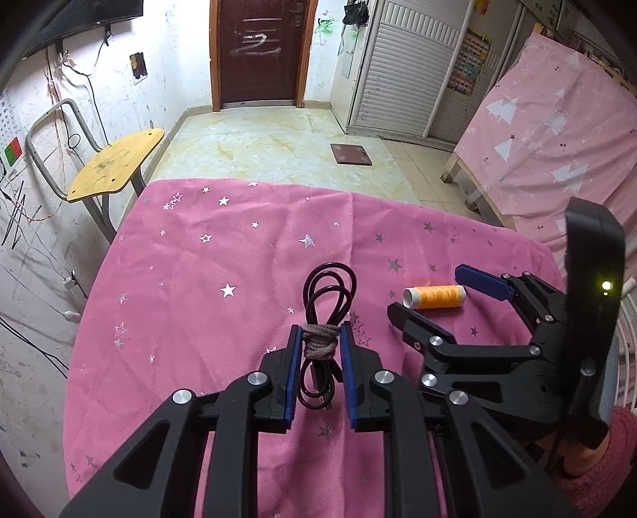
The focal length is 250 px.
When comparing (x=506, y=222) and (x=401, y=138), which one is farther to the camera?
(x=401, y=138)

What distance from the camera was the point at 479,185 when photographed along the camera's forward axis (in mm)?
1265

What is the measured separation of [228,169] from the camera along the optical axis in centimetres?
137.2

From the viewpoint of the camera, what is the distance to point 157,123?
1234 mm

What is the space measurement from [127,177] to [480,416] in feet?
2.662

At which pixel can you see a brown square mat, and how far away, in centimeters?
(351, 154), 161.9 centimeters

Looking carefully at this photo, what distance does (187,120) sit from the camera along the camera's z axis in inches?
68.15

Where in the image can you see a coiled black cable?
[329,295]

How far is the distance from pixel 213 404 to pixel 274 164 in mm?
1577

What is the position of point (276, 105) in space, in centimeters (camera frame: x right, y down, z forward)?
(-42.3, -162.7, 198.4)

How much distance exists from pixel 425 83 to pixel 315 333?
214.9 centimetres

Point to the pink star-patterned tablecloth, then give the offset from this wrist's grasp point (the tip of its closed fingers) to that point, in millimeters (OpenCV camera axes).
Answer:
(207, 279), offset (-82, -29, 36)

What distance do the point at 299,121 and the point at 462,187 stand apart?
1.427 m

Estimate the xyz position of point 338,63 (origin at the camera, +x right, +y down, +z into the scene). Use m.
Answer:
(0.165, -1.837, 1.587)

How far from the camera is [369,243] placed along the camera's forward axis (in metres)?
0.205

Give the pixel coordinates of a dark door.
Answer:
(259, 52)

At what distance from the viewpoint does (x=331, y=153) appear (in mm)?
1588

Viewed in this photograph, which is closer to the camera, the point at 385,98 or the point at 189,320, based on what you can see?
the point at 189,320

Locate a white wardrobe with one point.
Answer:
[410,68]

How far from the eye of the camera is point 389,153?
1.717m

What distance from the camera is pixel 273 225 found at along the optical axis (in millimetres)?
200

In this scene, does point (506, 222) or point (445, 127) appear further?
point (445, 127)

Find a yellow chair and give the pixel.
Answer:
(116,167)
